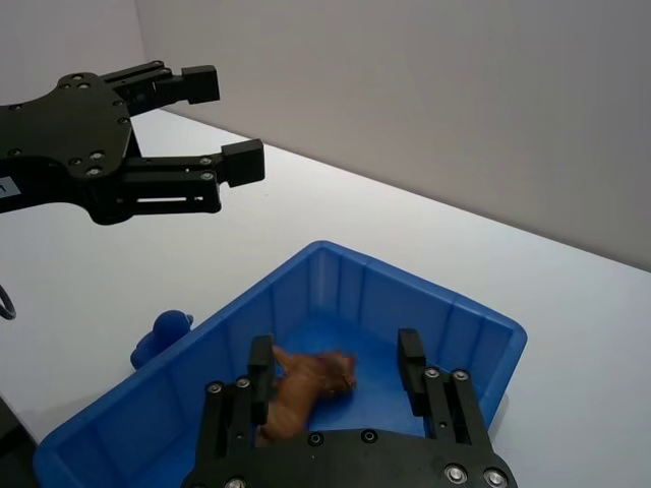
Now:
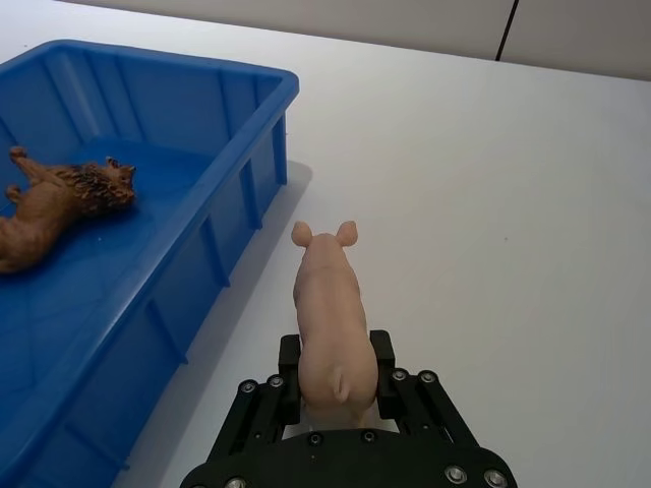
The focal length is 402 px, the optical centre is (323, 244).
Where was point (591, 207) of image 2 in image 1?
out of view
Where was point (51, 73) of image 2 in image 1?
[310, 265]
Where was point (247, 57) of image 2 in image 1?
[443, 238]
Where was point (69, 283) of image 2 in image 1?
hidden
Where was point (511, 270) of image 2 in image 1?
out of view
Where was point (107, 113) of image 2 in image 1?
[337, 295]
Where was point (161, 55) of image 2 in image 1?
[402, 275]
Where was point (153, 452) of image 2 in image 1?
out of view
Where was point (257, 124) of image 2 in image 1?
[491, 384]
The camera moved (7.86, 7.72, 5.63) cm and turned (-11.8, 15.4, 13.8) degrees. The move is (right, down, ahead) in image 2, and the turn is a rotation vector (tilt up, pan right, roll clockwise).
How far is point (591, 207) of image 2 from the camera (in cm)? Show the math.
In image 1: out of view, so can't triangulate
Depth by eye ~ 29.0 cm
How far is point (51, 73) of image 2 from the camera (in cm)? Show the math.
In image 1: (310, 265)
Lens distortion: small
Corrected for the turn = (310, 265) rotated by (11.8, -15.4, -13.8) degrees = (194, 197)
Disparity in x = 194 - 51 = 143 px
Pixels from centre = 194 - 323 = -129 px
Depth = (focal length * move right - pixels from centre * move ahead) / disparity = (402 * 7.86 - (-129) * 5.63) / 143 = (3159.72 - (-726.27)) / 143 = 3885.99 / 143 = 27.2 cm
